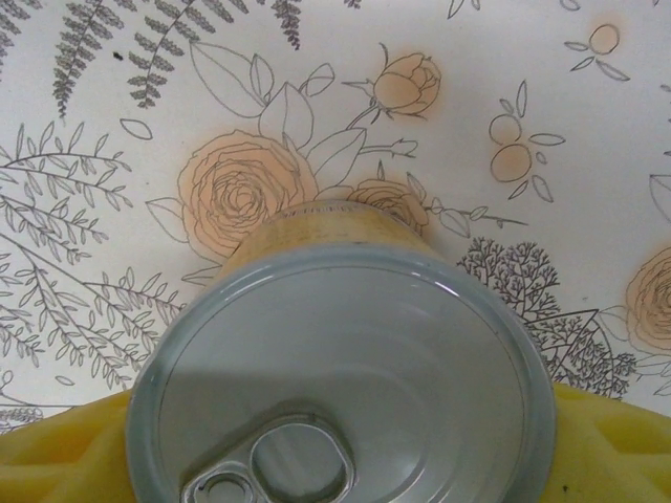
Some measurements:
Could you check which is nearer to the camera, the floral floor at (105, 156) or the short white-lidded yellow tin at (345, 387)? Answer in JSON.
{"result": "short white-lidded yellow tin"}
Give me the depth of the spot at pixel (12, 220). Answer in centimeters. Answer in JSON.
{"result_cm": 12}
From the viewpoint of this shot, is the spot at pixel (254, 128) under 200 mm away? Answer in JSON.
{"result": true}
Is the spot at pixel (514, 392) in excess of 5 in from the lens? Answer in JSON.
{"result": false}
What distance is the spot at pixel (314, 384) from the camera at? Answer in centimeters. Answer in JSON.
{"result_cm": 7}
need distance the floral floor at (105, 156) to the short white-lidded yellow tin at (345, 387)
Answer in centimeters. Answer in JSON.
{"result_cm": 10}
